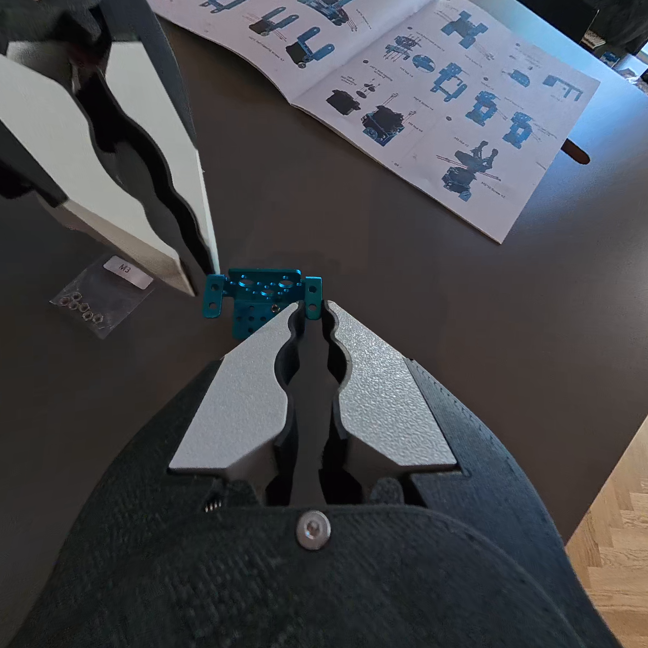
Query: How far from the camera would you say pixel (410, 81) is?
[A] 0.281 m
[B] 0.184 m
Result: A
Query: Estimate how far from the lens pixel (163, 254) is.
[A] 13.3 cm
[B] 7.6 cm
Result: A
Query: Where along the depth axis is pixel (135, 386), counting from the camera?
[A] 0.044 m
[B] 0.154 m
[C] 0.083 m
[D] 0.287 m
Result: B
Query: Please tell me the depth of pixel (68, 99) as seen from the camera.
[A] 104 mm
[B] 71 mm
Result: A
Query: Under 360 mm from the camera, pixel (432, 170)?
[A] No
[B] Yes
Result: B
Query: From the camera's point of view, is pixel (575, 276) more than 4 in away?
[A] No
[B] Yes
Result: B
